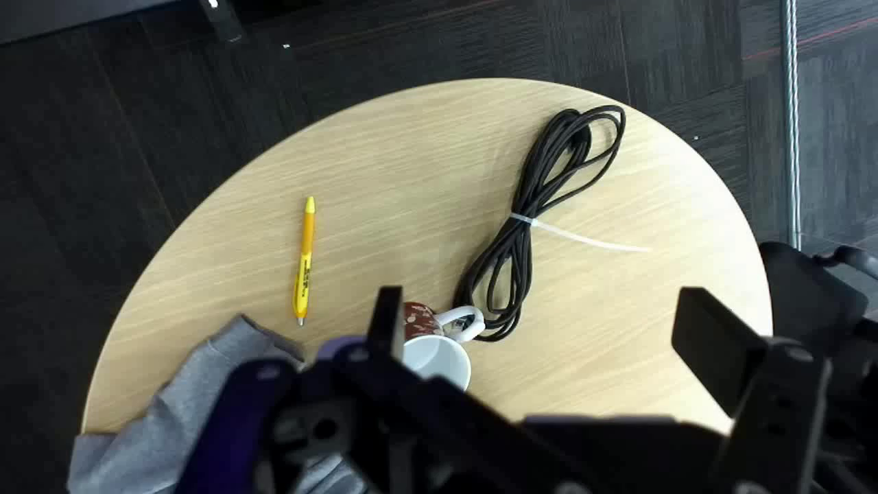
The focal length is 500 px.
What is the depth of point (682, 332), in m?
0.155
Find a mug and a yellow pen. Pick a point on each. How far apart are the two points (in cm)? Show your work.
Mug: at (434, 354), depth ≈ 55.2 cm
Yellow pen: at (303, 280), depth ≈ 52.6 cm
Offset in the image plane ≈ 16.0 cm
Depth offset = 55.2 − 52.6 = 2.6 cm
Straight-line distance = √(offset in the image plane² + depth offset²) = √(16.0² + 2.6²) = 16.2 cm
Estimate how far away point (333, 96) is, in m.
1.122
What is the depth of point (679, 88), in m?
1.404
